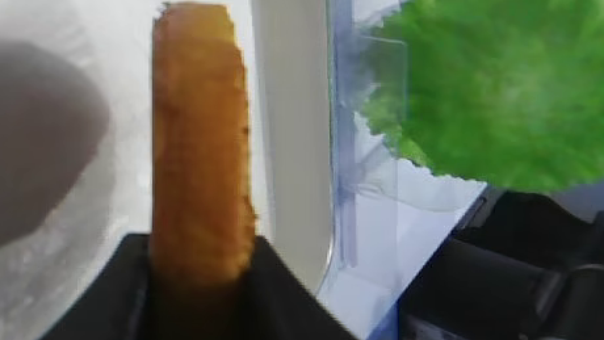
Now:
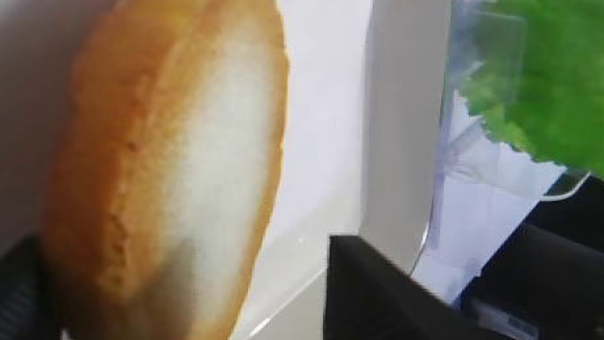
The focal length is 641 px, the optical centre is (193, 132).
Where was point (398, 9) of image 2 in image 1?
[281, 37]
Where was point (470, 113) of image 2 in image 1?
[372, 132]
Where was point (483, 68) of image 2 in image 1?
[379, 89]
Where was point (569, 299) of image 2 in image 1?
[494, 309]
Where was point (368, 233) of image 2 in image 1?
[279, 250]
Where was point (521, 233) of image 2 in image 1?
[446, 247]
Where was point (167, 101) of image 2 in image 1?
moved
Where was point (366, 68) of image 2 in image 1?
[259, 93]
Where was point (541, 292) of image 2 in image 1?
[468, 303]
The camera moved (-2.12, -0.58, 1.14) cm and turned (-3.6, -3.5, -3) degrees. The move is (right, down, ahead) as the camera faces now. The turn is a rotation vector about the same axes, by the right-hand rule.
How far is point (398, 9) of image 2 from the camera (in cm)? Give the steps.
Match in image 1: (281, 37)
Lens distortion: small
With the camera's turn undone = (281, 37) rotated by (3.6, 3.5, 3) degrees = (329, 0)
Disparity in x = 329 - 398 = -69 px
Pixels from centre = 329 - 193 = 136 px
Depth = (focal length · move right - pixels from centre · move ahead) / disparity = (641 · (-2.12) - 136 · 1.14) / (-69) = (-1358.92 - 155.04) / (-69) = -1513.96 / (-69) = 21.9 cm
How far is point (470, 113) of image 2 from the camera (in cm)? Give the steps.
Match in image 1: (372, 132)
Lens distortion: small
With the camera's turn undone = (372, 132) rotated by (3.6, 3.5, 3) degrees = (416, 102)
Disparity in x = 416 - 470 = -54 px
Pixels from centre = 416 - 193 = 223 px
Depth = (focal length · move right - pixels from centre · move ahead) / disparity = (641 · (-2.12) - 223 · 1.14) / (-54) = (-1358.92 - 254.22) / (-54) = -1613.14 / (-54) = 29.9 cm
